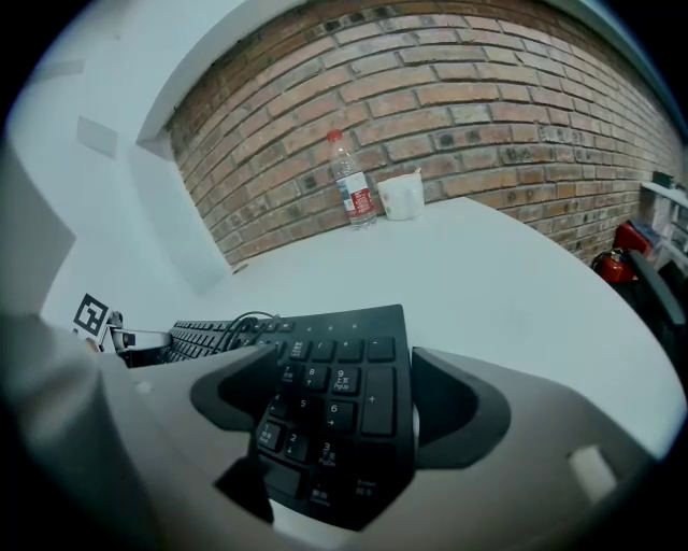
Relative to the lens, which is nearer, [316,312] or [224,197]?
[316,312]

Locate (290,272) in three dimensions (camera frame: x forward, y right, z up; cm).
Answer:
(31.0, -10.3, -0.2)

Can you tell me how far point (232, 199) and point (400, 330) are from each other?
0.625 meters

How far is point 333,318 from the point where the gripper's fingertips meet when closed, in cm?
2.7

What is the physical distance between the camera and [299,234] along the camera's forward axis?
49.8 centimetres

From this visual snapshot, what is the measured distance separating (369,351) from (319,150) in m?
0.452

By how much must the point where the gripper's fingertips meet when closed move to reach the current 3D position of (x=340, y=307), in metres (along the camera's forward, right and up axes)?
(0.070, 0.004, 0.014)

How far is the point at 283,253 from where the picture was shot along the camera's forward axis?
454 millimetres

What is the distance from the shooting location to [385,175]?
1.201 feet

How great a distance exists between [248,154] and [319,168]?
23.3 centimetres

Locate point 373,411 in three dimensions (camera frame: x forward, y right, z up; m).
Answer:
(0.065, 0.015, -0.069)

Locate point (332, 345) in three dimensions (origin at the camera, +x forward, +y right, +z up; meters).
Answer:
(0.104, -0.007, -0.050)

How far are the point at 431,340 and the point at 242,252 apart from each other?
68.1 cm

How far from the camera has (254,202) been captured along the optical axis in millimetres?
465

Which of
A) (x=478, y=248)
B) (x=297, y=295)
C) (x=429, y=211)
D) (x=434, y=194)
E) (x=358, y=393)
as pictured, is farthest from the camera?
(x=434, y=194)

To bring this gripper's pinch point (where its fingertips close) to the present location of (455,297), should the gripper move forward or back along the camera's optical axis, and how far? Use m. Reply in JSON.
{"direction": "forward", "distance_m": 0.021}

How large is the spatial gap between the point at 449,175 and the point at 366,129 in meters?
0.235

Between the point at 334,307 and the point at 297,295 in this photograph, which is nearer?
the point at 334,307

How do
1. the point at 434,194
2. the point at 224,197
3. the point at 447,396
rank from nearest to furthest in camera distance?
the point at 447,396 < the point at 434,194 < the point at 224,197

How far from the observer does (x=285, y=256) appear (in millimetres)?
419

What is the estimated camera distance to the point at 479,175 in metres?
0.307

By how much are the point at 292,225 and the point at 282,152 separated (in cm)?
21.5

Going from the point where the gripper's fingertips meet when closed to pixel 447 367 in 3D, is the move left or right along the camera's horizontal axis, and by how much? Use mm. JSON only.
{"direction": "right", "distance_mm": 49}

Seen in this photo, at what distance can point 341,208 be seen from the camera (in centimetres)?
43.2

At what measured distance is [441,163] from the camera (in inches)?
12.55

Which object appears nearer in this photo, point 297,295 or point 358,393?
point 358,393

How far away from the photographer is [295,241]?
0.516 meters
